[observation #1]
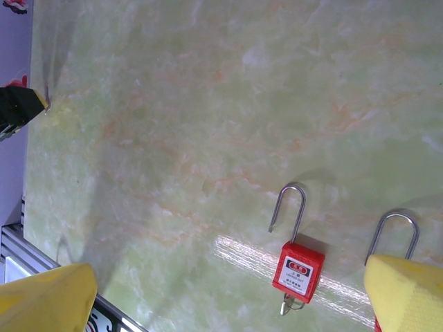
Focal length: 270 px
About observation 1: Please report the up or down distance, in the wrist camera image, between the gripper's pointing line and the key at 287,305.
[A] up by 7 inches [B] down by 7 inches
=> [B] down by 7 inches
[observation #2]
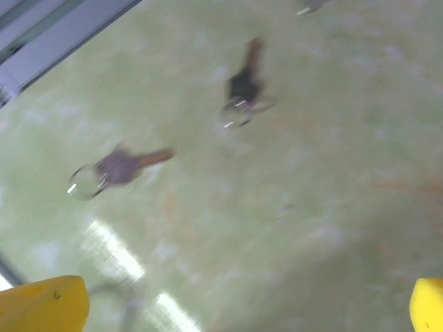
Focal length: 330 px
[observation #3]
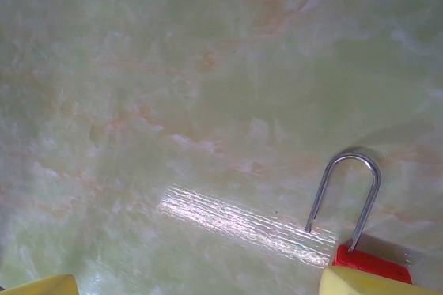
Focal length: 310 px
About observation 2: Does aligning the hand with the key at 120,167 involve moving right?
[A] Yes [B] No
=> [B] No
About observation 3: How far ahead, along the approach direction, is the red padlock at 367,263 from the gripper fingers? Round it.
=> 3 inches
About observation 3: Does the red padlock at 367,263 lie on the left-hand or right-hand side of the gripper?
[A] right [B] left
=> [A] right
